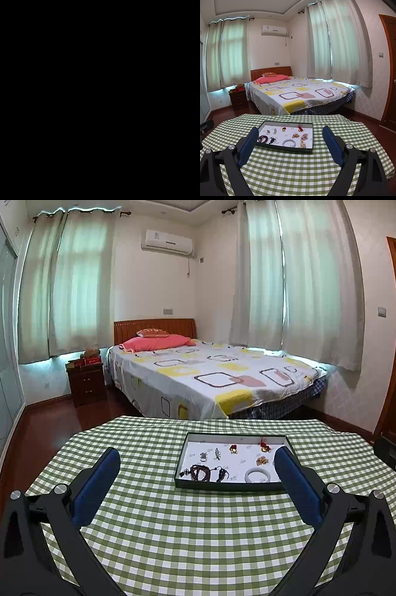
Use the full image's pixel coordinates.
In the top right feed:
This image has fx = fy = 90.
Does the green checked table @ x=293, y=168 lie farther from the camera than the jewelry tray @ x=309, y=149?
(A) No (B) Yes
A
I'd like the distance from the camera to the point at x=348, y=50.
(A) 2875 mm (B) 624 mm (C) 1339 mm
C
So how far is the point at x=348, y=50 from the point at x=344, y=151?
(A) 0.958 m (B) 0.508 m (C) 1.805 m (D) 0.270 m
C
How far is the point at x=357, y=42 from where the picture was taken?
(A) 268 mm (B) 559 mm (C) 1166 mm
C
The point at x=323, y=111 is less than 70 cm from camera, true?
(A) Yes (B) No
B
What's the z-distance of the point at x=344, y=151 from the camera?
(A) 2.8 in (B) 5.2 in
A
